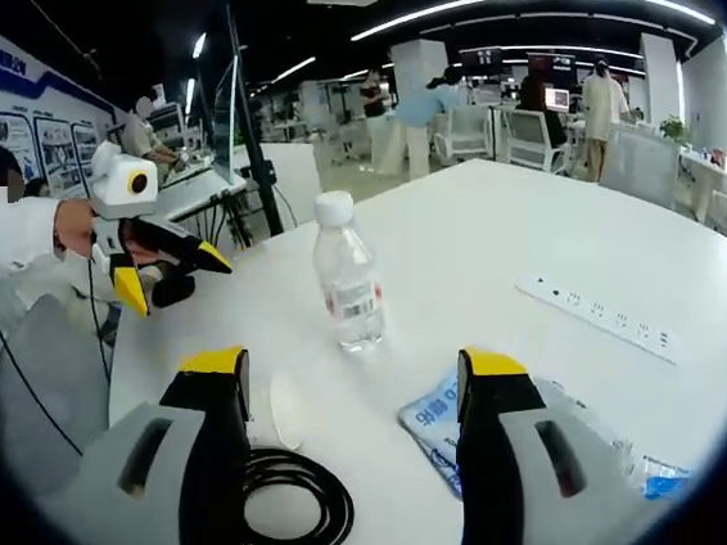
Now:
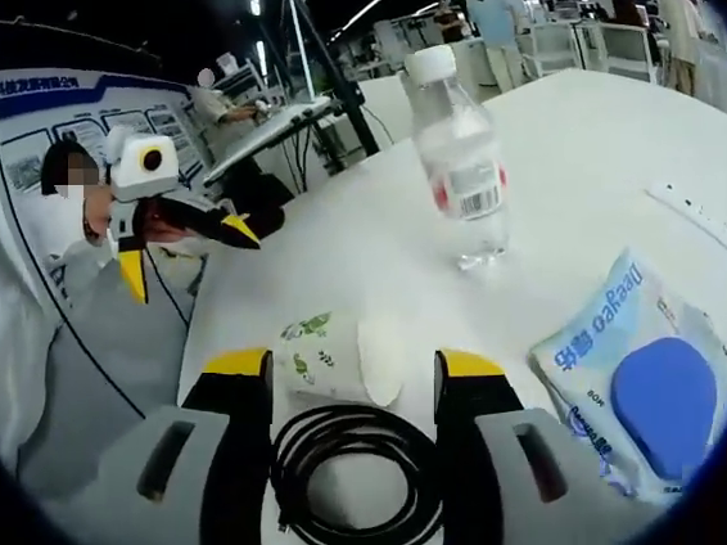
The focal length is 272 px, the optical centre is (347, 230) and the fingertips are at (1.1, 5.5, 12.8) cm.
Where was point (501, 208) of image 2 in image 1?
[376, 312]
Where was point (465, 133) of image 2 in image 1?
[352, 263]
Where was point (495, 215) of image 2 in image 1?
[370, 317]
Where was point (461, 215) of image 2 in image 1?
[344, 317]
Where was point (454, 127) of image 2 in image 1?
[344, 258]
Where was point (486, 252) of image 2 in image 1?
[364, 340]
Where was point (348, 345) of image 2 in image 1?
[264, 407]
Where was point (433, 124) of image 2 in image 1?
[329, 252]
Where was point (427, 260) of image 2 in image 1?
[317, 342]
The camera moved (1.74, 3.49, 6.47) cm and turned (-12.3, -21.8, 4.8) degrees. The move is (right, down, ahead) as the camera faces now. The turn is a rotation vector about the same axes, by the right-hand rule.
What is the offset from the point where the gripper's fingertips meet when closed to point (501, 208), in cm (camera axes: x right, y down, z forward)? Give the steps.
Same point in image 1: (376, 312)
Lens distortion: too large to triangulate
Depth ≈ 17.0 cm
Right of the camera ≈ 10.9 cm
Down from the camera ≈ -1.5 cm
From the fingertips = (right, down, depth) - fingertips = (10.9, -1.5, 17.0) - (1.1, 5.5, 12.8) = (9.8, -7.0, 4.2) cm
If I closed now, would that point be between the fingertips? no
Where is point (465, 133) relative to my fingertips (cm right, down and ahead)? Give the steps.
Same point in image 1: (352, 263)
Lens distortion: too large to triangulate
Depth ≈ 14.3 cm
Right of the camera ≈ 7.0 cm
Down from the camera ≈ -5.8 cm
From the fingertips = (right, down, depth) - fingertips = (7.0, -5.8, 14.3) - (1.1, 5.5, 12.8) = (5.9, -11.3, 1.5) cm
If I closed now, would that point be between the fingertips? no
